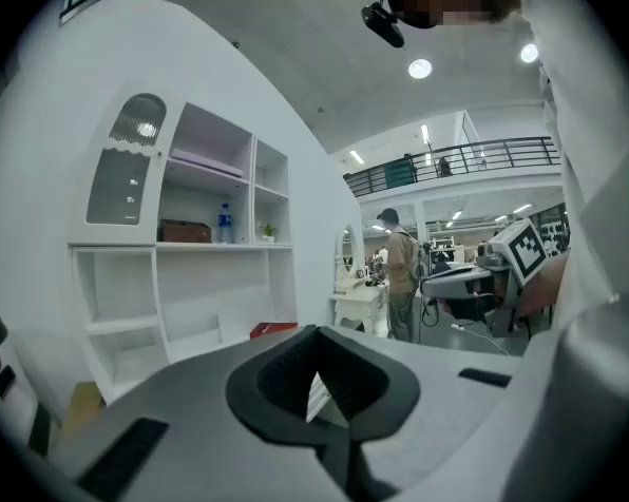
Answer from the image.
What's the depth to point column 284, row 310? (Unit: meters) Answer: 1.004 m
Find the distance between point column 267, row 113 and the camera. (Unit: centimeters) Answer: 103.3 cm
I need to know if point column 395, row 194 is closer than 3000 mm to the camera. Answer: no
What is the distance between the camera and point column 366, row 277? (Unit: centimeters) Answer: 212.8 cm
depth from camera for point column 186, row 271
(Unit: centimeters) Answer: 65.0 cm
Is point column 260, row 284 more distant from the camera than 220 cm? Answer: no
